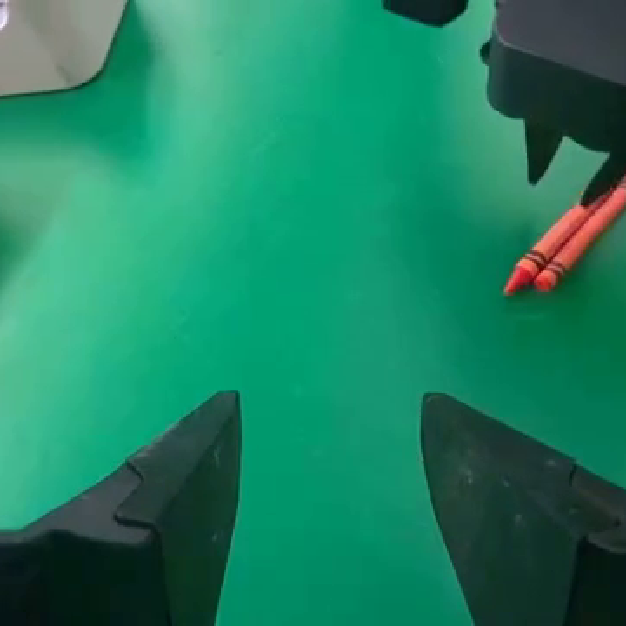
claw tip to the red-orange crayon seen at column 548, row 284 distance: 0.193 m
